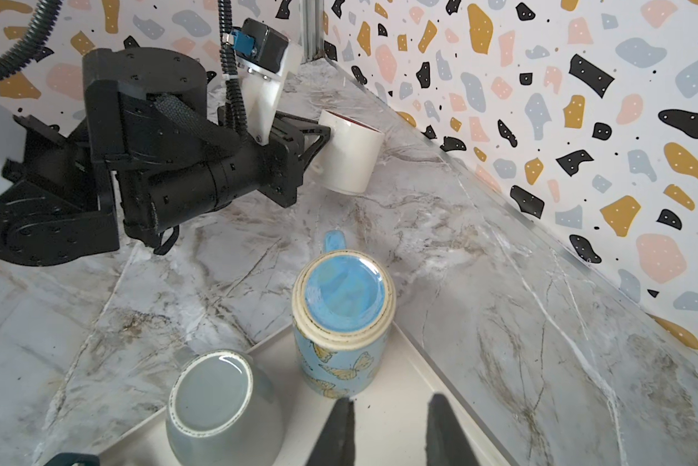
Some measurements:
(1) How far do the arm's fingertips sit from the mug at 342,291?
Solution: Around 211 mm.
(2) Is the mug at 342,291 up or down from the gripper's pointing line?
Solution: Down.
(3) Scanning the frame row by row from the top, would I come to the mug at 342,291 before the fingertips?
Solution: Yes.
